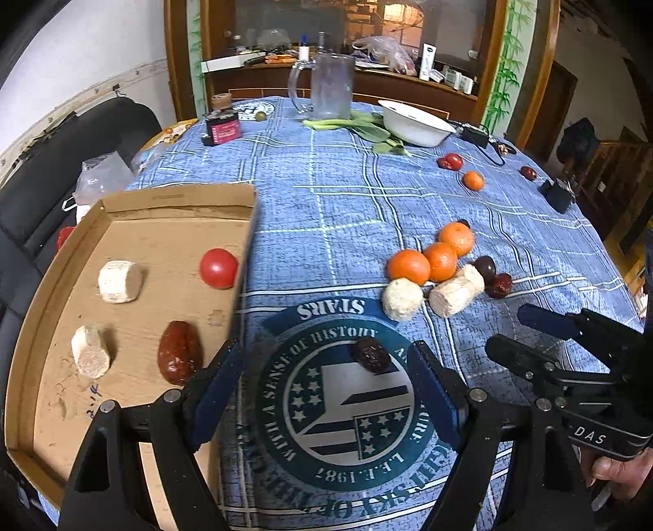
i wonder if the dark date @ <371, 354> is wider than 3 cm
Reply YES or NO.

NO

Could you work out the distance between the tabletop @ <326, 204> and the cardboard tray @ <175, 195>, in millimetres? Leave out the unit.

154

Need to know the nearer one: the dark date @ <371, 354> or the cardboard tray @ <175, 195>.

dark date

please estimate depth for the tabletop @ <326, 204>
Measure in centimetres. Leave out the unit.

23.6

